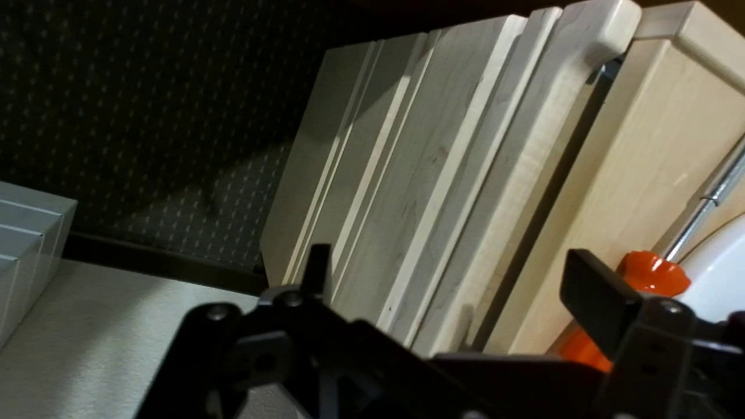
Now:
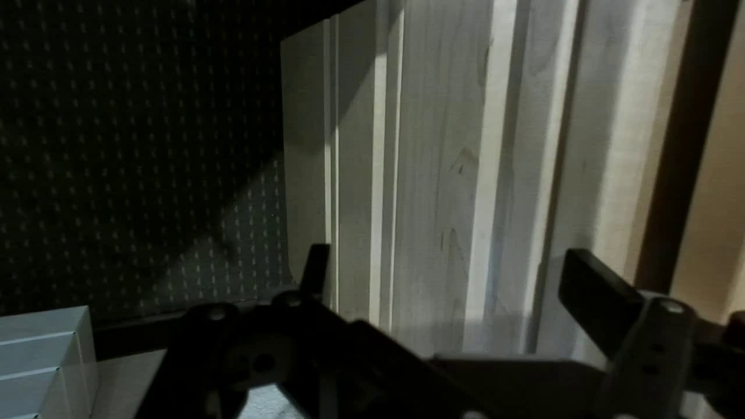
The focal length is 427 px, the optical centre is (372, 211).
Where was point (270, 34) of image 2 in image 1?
[320, 41]
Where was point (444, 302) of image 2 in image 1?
[391, 257]
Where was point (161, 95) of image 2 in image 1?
[210, 54]
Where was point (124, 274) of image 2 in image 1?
[111, 193]
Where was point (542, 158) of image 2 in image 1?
[485, 154]
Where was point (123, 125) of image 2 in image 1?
[167, 67]
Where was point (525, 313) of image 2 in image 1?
[443, 255]
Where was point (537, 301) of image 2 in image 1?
[453, 247]
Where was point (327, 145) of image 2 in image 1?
[338, 136]
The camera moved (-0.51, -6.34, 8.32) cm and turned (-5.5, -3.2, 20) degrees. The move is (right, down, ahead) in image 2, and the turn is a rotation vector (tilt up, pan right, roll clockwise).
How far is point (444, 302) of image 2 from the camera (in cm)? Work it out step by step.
Match in image 1: (391, 257)
Lens distortion: small
With the camera's turn undone = (391, 257) rotated by (5.5, 3.2, -20) degrees = (422, 203)
Shift in y = 203 − 302 = -99 px
Pixels from centre = 203 − 211 = -8 px
Depth = (focal length × move down − pixels from centre × move ahead) / shift = (427 × (-6.34) − (-8) × 8.32) / (-99) = (-2707.18 − (-66.56)) / (-99) = -2640.62 / (-99) = 26.7 cm
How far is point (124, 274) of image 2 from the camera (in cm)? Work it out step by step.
Match in image 1: (111, 193)
Lens distortion: small
With the camera's turn undone = (111, 193) rotated by (5.5, 3.2, -20) degrees = (145, 237)
Shift in y = 237 − 274 = -37 px
Pixels from centre = 237 − 211 = 26 px
Depth = (focal length × move down − pixels from centre × move ahead) / shift = (427 × (-6.34) − 26 × 8.32) / (-37) = (-2707.18 − 216.32) / (-37) = -2923.5 / (-37) = 79.0 cm
